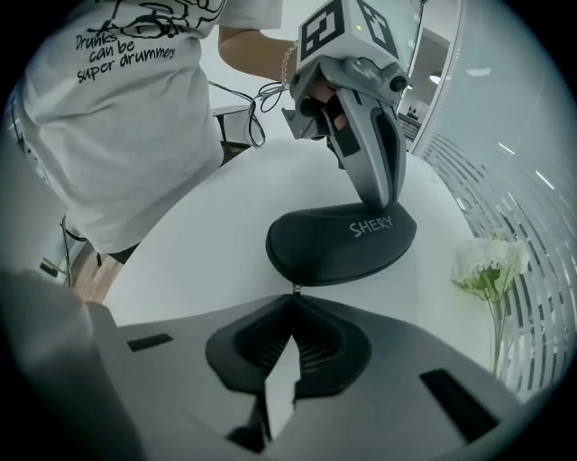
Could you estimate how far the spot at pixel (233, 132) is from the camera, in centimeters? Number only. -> 174
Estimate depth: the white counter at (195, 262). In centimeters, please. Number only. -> 15
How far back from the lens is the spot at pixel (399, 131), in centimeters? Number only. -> 10
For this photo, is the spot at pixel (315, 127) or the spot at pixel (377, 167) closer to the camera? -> spot at pixel (377, 167)
